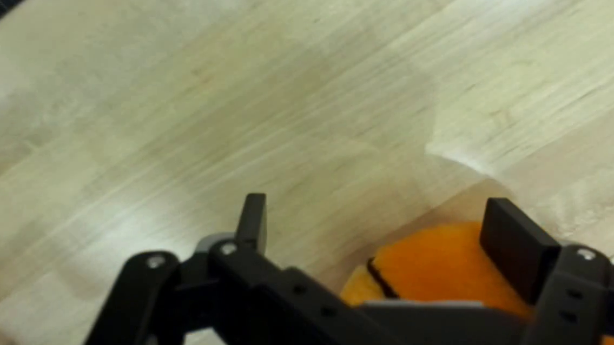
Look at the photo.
What distance is the surface at x=125, y=27 from the camera at? A rough figure will do. Reply in plain English.
Answer: By my estimate, the surface at x=125, y=27 is 0.17 meters from the camera.
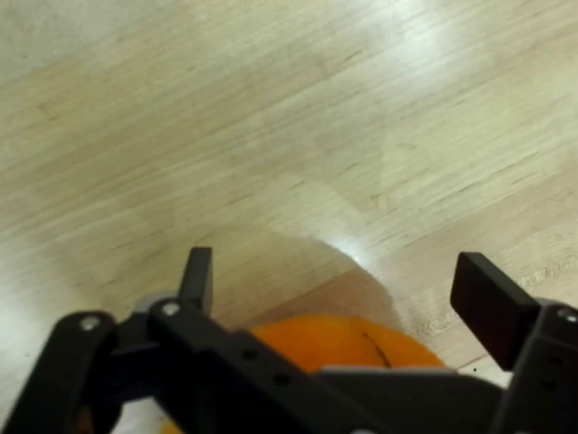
What distance is the surface at x=354, y=115 from the camera at? A rough figure will do. Reply in plain English.
Answer: By my estimate, the surface at x=354, y=115 is 0.18 meters from the camera.
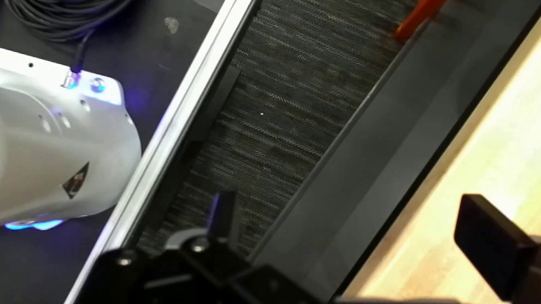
What distance is the surface at x=472, y=52 from the camera at? A rough figure will do. Reply in plain English.
Answer: By my estimate, the surface at x=472, y=52 is 1.32 meters from the camera.
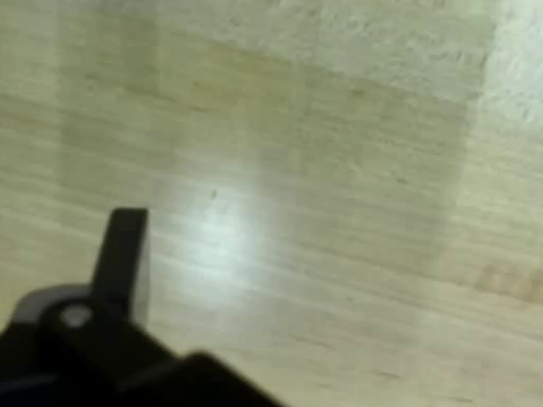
What distance is the surface at x=78, y=257 from the camera at? A rough figure will do. Reply in plain English.
Answer: By my estimate, the surface at x=78, y=257 is 0.20 meters from the camera.
